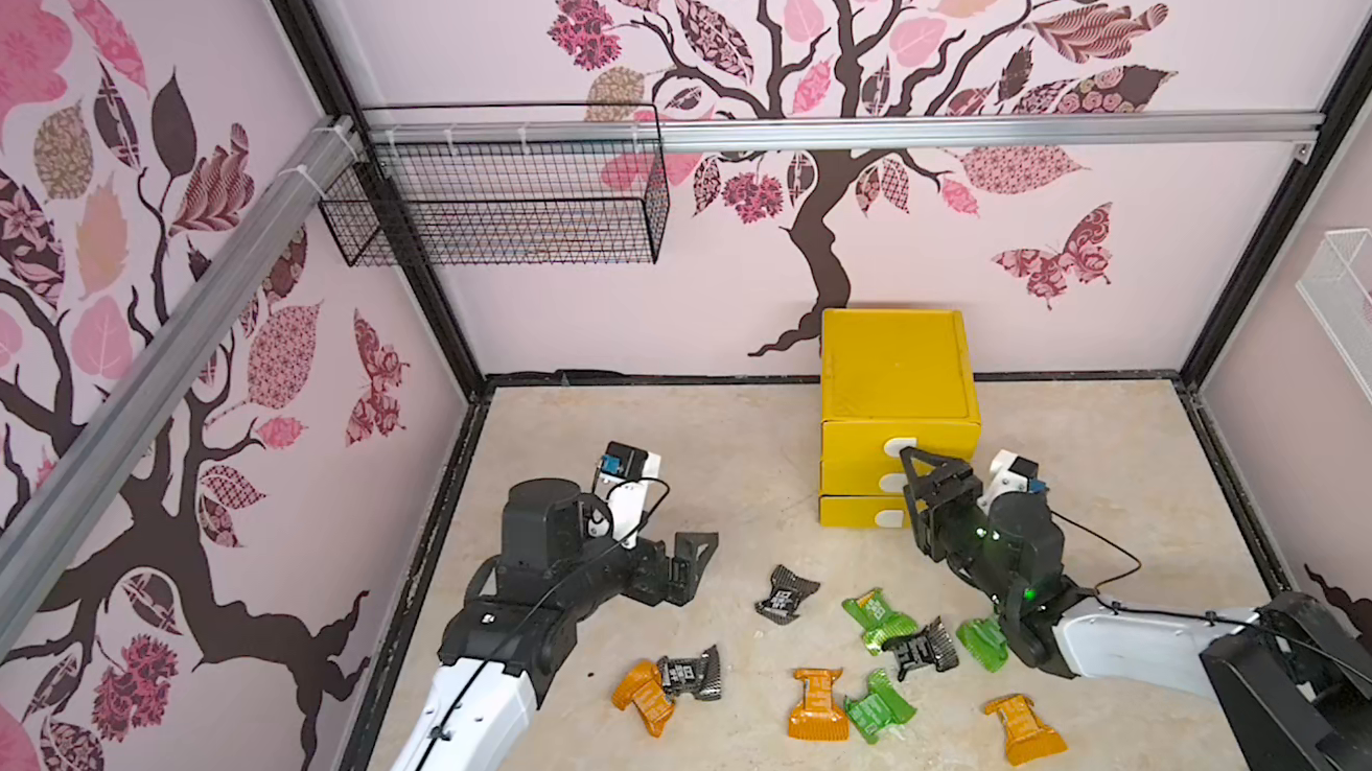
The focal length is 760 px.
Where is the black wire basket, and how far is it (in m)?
(391, 204), 0.997 m
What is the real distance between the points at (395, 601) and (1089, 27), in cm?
114.1
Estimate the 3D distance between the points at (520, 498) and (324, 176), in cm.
51.8
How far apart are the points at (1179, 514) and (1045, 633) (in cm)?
50.6
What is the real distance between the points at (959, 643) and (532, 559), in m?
0.56
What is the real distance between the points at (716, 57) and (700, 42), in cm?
2.4
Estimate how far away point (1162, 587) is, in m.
1.02
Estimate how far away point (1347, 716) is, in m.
0.48
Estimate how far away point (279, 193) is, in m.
0.79
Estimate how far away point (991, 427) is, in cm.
116.9
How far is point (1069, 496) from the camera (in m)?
1.09
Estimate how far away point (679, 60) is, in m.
0.92
